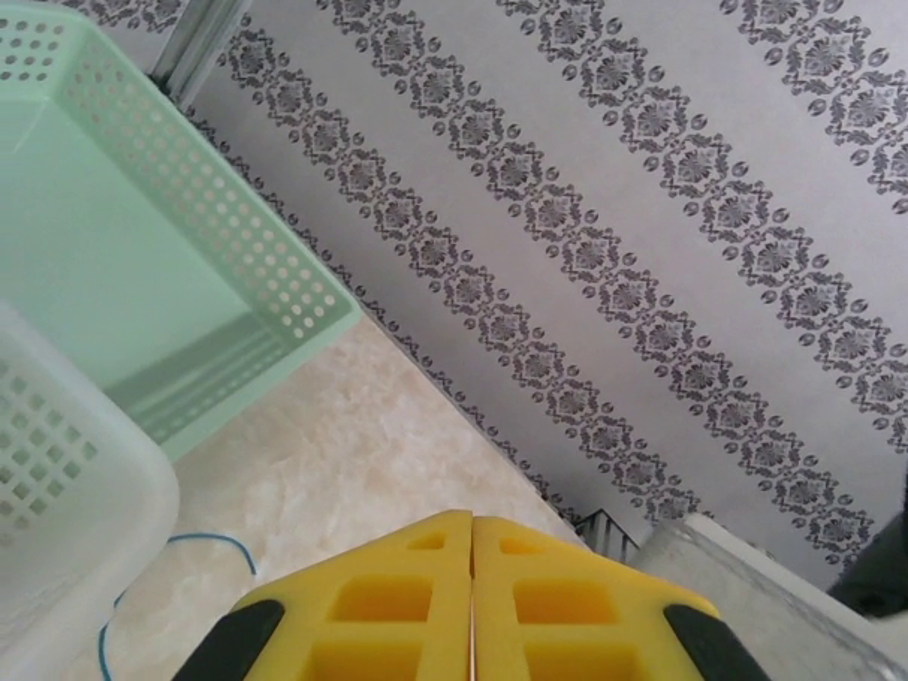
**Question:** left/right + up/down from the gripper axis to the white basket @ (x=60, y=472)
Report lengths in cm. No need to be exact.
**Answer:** 19 cm to the left, then 10 cm down

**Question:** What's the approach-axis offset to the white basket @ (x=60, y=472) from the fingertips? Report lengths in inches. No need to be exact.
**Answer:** 5 in

